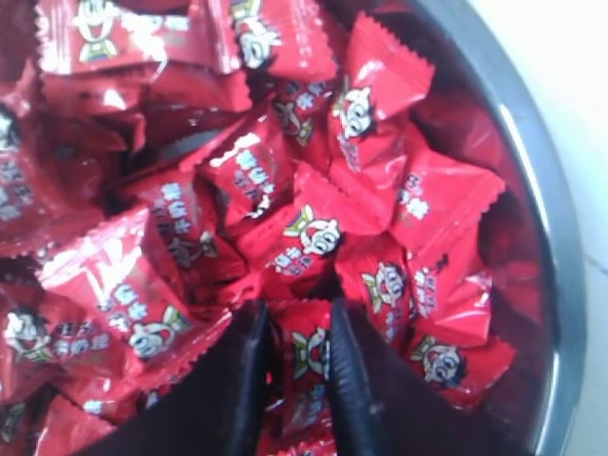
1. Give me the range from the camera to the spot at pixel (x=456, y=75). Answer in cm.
10.2cm
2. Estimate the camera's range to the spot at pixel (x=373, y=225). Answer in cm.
12.4cm
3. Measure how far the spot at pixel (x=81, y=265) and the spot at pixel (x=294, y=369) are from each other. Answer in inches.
2.2in
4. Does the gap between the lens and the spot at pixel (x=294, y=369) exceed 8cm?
yes
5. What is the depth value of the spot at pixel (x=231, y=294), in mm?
127mm
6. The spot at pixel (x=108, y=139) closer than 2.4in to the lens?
no
